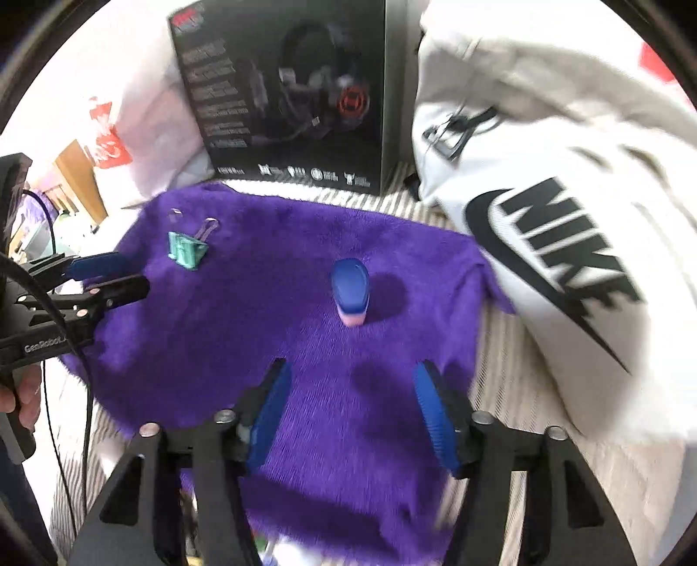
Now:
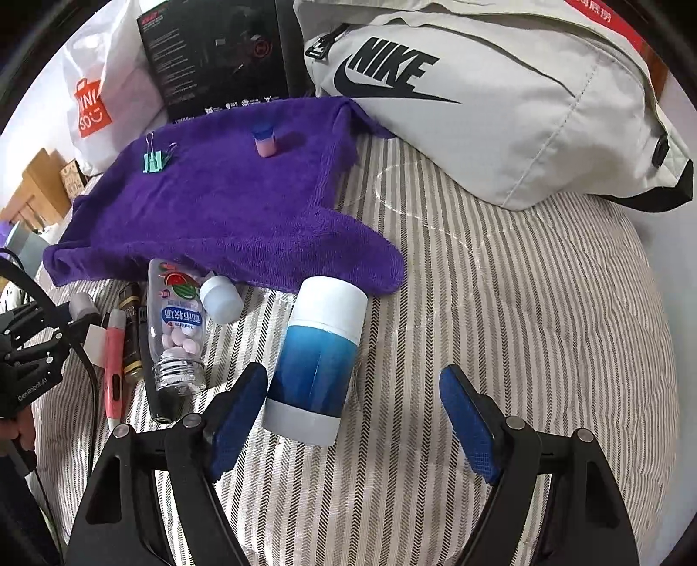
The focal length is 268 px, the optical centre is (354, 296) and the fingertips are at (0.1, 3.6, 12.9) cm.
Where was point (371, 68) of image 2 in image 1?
[538, 238]
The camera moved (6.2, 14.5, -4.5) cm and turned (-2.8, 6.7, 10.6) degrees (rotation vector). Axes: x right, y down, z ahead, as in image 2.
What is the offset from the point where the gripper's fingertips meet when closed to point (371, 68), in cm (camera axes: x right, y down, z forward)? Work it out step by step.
Same point in image 1: (538, 238)
Lens distortion: too large to triangulate
Depth by eye ≈ 17.0 cm
Right of the camera ≈ 1.5 cm
Down from the camera ≈ -19.8 cm
Offset = (right, down, depth) − fingertips = (1.5, -19.8, 17.0) − (0.1, 3.6, 12.9) = (1.4, -23.4, 4.1) cm
Between the fingers? no
